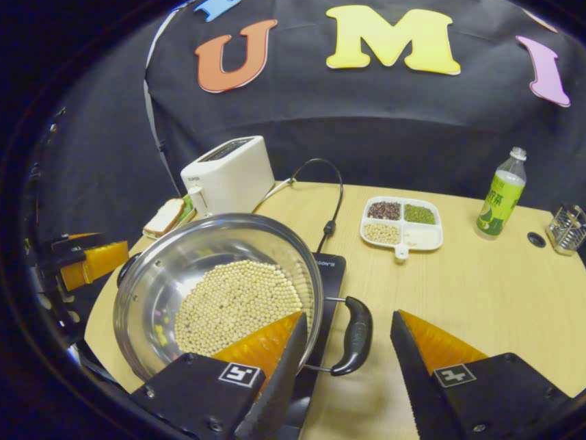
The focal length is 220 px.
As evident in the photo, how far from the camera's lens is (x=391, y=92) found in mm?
455

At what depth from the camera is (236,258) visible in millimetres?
298

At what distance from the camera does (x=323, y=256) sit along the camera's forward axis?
11.90 inches

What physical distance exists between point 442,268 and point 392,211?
17.2cm

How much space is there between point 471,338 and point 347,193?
44.5 centimetres

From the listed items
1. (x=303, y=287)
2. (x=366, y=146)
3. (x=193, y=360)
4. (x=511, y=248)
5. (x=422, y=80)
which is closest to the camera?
(x=193, y=360)

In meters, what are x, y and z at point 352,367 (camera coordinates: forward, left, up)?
(0.115, -0.033, -0.114)

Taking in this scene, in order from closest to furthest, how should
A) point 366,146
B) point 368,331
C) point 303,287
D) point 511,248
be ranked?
point 368,331 → point 303,287 → point 511,248 → point 366,146

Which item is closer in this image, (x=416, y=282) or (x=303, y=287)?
(x=303, y=287)

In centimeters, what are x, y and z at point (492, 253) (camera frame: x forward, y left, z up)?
(28.2, -36.8, -6.9)

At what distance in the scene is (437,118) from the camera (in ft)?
1.444

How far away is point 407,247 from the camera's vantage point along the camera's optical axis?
0.333 metres

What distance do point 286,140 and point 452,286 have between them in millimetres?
615

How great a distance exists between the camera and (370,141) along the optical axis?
22.28 inches

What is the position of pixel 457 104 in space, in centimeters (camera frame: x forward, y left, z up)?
(38.5, -40.4, 36.8)

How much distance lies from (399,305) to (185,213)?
1.754 ft

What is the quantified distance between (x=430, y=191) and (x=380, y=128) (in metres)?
0.273

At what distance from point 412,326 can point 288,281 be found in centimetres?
17.0

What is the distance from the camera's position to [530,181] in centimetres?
37.3

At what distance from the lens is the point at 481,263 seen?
276 millimetres

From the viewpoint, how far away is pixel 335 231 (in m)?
0.425

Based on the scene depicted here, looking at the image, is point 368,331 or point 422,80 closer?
point 368,331

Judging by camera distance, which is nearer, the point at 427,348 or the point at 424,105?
the point at 427,348
